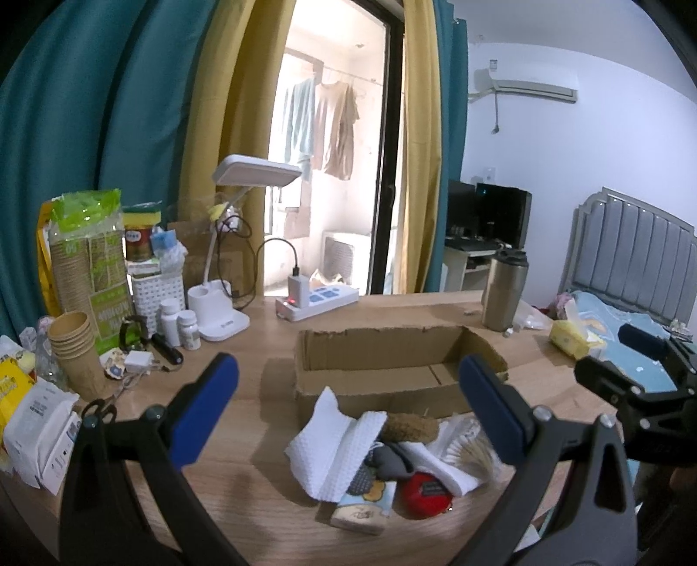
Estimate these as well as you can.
**Question:** Out of point 255,355 and the crumpled white paper towel near 335,439, which is closer in?
**Answer:** The crumpled white paper towel near 335,439.

**Question:** How far into the scene is point 515,176, counting from the camera? Roughly is fine.
**Answer:** 176 centimeters.

**Question:** Estimate the distance between the camera and point 290,470. Roughly is fine.
**Answer:** 21 centimeters.

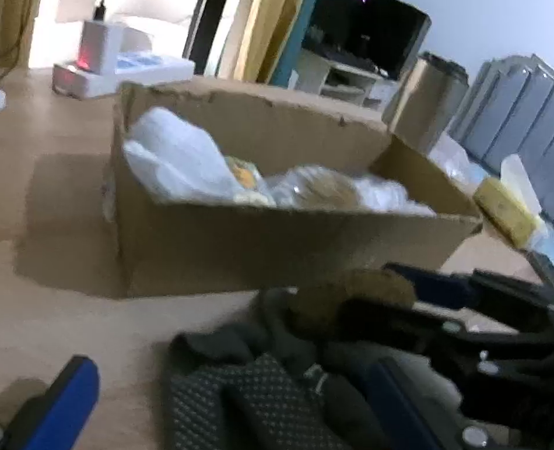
**Question:** Out of point 98,18 and the torn cardboard box near 266,243, which is closer in?
**Answer:** The torn cardboard box near 266,243.

**Question:** How far into the scene is point 318,245, counting from the camera? Roughly is fine.
**Answer:** 18 centimeters.

**Question:** Estimate the distance between the camera and point 273,415. Roughly is fine.
**Answer:** 12 centimeters.

